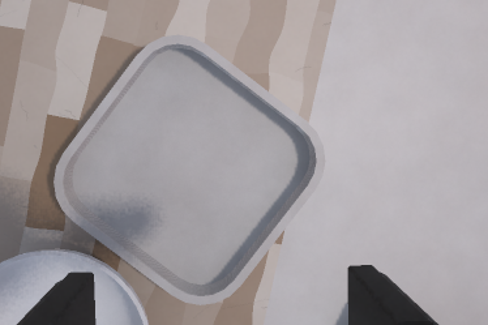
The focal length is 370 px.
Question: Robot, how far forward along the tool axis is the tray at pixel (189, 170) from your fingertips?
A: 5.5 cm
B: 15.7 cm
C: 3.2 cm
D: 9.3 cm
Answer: B

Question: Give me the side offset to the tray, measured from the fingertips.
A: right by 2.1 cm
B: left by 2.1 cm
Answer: B

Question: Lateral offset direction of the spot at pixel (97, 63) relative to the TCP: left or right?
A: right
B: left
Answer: B

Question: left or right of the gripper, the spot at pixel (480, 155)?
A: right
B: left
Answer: A

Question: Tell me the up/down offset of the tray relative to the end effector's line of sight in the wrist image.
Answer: Up by 1.9 cm.

